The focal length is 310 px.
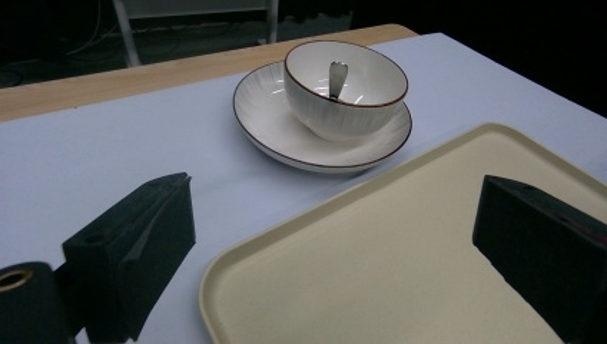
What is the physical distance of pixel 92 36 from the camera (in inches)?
66.09

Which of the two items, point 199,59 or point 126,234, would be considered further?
point 199,59

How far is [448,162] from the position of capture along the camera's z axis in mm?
317

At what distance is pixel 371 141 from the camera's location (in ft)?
1.026

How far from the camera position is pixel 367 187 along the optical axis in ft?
0.884

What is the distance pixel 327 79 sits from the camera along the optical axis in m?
0.327

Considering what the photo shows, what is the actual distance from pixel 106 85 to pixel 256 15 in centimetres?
203.3

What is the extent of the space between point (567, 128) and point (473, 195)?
0.224m

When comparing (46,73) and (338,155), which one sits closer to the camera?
(338,155)

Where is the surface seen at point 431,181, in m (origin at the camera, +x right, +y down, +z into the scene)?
(0.124, 0.009, 0.295)

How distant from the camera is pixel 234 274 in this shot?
21.2 cm

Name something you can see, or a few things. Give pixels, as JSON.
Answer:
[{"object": "spoon", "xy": [337, 78]}]

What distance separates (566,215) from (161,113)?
0.336 m

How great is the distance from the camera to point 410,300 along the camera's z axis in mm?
214

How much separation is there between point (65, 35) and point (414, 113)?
6.297 ft

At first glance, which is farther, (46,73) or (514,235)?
(46,73)

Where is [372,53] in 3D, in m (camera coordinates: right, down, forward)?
(0.073, -0.121, 0.318)

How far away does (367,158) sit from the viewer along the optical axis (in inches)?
11.58
